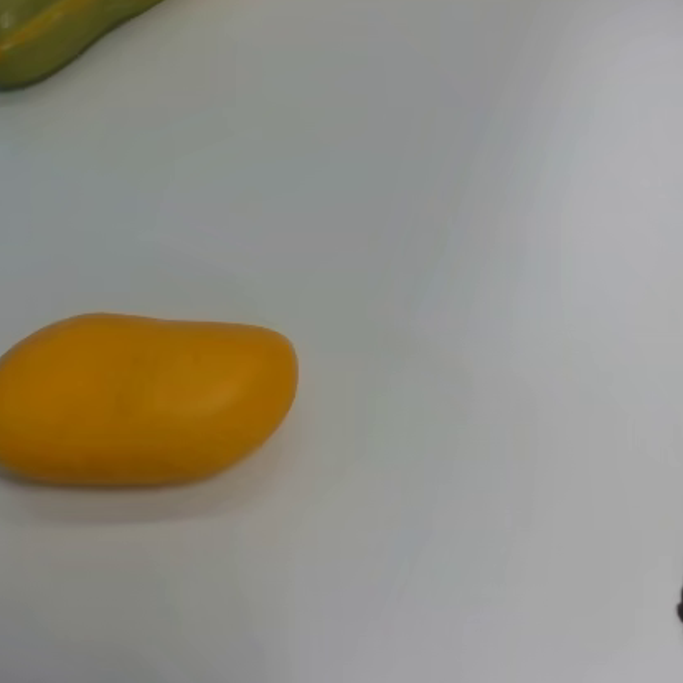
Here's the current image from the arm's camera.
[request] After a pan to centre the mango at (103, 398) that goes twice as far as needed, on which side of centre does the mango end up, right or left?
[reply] right
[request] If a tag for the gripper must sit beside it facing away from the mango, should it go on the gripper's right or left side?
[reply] right
